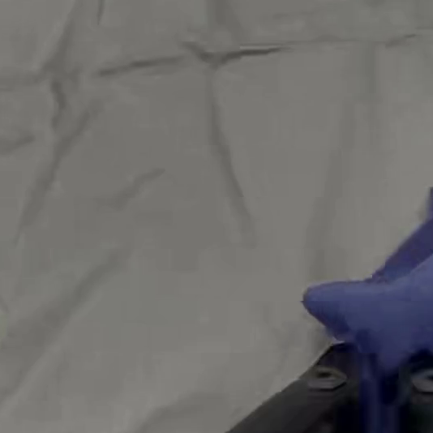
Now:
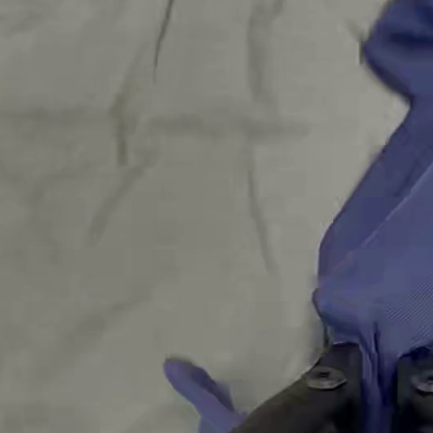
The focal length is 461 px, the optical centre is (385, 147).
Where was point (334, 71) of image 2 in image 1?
out of view
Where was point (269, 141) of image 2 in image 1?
[234, 63]
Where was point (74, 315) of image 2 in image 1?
[14, 312]
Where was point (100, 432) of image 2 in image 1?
out of view
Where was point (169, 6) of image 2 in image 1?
out of view
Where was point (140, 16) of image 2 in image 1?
out of view
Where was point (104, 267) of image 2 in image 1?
[43, 247]
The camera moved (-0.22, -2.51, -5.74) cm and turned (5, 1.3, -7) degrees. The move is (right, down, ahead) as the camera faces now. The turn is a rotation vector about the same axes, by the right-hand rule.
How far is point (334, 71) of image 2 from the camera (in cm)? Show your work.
Match in image 1: out of view, so can't triangulate
Depth by eye: about 29.4 cm
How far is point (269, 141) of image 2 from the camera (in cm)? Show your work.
Match in image 1: (234, 63)
Lens distortion: too large to triangulate
Depth by eye: about 25.6 cm
